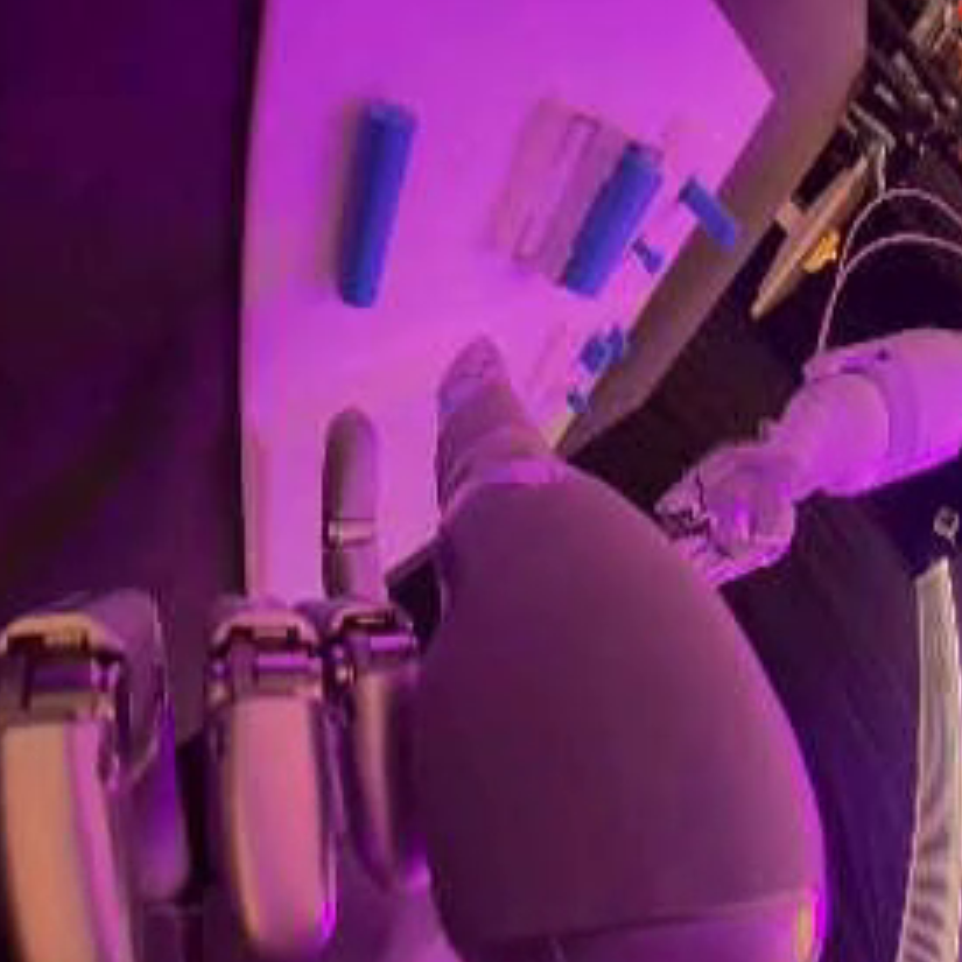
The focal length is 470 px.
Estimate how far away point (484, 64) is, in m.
0.115
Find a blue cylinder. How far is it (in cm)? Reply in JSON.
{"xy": [386, 131], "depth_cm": 9.8}
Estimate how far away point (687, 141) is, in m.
0.220
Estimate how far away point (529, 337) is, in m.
0.275
